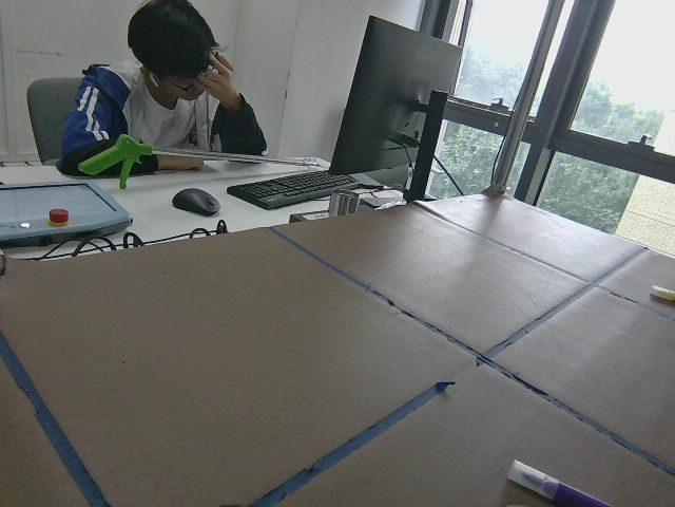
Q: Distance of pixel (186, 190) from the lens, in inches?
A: Roughly 42.4 in.
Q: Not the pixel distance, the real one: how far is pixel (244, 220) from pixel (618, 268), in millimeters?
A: Roughly 766 mm.
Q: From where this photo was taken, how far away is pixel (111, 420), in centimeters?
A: Roughly 37.2 cm.
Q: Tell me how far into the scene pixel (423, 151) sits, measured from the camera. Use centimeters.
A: Roughly 120.1 cm.
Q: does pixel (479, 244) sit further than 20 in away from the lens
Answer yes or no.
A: Yes.
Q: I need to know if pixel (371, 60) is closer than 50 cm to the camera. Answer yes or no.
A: No.
